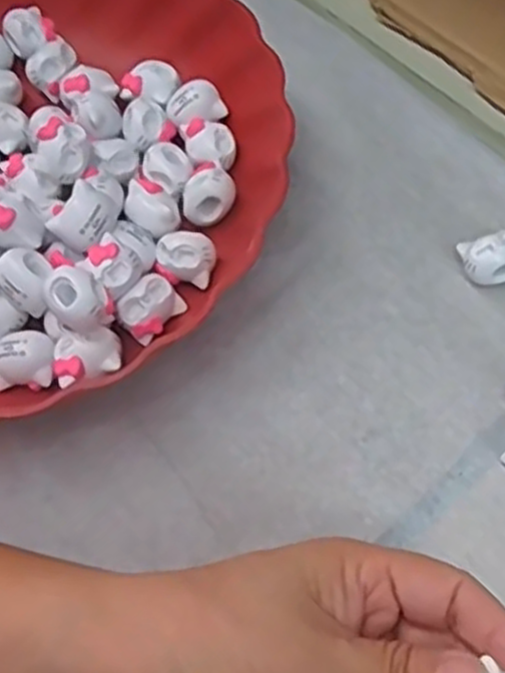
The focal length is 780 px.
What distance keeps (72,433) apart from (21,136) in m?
0.14

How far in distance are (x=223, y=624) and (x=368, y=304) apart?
15.5cm

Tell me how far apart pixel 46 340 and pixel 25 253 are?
35 millimetres

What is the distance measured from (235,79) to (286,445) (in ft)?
0.55

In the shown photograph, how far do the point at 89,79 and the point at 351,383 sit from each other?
0.18 meters

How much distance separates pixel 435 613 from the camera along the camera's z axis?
0.24 meters

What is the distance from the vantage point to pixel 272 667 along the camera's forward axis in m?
0.22

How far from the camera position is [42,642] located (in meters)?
0.23

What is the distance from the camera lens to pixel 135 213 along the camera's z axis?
33.5 centimetres

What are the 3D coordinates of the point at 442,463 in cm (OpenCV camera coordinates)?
(7.4, 4.9, 30.3)

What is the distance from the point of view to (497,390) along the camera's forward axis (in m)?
0.32

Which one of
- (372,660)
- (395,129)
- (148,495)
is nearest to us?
(372,660)

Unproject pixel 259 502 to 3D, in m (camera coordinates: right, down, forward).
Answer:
(0.003, 0.063, 0.298)

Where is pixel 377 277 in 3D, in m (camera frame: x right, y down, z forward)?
(0.054, -0.025, 0.338)

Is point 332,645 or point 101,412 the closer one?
point 332,645

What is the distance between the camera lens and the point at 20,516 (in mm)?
297

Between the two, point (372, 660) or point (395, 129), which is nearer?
point (372, 660)

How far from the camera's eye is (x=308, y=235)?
0.35 metres

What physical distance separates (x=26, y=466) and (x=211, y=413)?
0.246 ft

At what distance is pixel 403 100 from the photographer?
0.38 meters

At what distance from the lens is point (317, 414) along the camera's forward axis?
312 millimetres

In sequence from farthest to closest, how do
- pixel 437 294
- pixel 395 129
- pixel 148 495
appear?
pixel 395 129 > pixel 437 294 > pixel 148 495

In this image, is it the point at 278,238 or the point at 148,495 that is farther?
the point at 278,238
